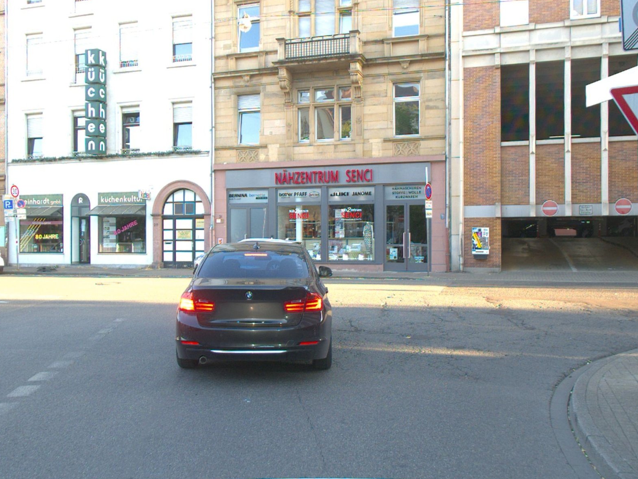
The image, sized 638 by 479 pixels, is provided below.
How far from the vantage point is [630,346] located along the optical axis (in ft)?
30.7

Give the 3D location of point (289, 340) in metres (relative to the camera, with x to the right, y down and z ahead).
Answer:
(-0.30, 0.98, 6.67)

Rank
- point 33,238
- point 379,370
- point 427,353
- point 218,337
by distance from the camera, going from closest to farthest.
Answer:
point 218,337 → point 379,370 → point 427,353 → point 33,238

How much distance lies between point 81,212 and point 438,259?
17995 mm

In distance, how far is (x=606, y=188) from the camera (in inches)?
1001

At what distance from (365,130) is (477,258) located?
695 centimetres

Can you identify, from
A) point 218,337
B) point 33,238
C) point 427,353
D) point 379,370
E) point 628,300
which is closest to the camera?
point 218,337

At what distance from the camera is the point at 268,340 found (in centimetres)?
673

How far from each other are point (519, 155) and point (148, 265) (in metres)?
17.4

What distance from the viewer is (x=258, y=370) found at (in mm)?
7337

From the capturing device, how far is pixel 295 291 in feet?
22.2

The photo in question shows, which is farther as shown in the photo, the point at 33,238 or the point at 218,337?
the point at 33,238

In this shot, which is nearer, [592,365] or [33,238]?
[592,365]

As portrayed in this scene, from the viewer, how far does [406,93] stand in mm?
30511

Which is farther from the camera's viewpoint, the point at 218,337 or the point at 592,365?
the point at 592,365

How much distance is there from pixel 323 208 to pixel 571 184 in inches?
398

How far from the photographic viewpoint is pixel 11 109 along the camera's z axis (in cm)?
3343

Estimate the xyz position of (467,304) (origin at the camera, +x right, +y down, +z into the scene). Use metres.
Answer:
(3.05, 1.27, 13.54)

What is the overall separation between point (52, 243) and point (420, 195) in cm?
2027

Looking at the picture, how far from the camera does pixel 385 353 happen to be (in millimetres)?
8567

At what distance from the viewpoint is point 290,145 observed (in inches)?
1146

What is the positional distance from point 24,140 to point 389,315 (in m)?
27.6

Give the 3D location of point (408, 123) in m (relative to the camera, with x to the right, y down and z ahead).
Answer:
(4.76, -5.90, 35.09)
